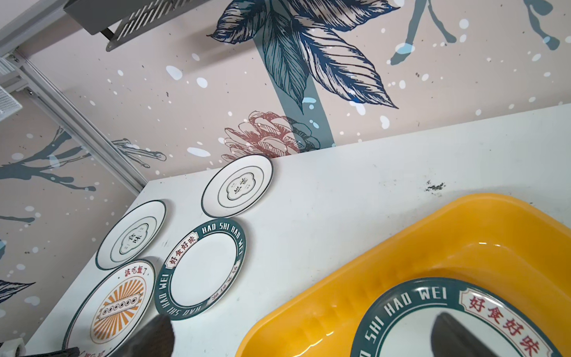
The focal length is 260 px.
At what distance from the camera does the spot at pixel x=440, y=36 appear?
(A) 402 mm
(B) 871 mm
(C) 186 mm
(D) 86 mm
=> A
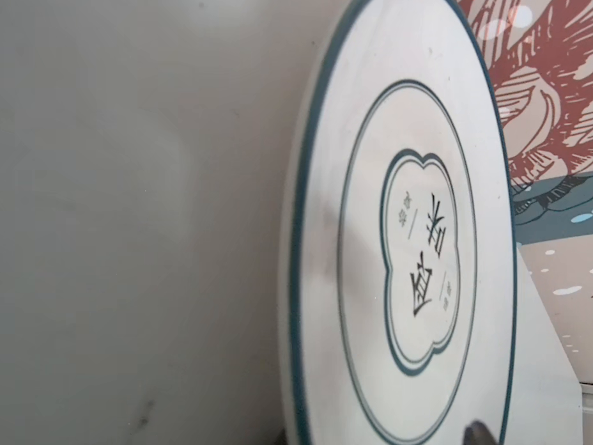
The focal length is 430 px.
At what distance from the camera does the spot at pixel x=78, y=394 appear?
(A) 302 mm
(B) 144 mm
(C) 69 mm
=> C
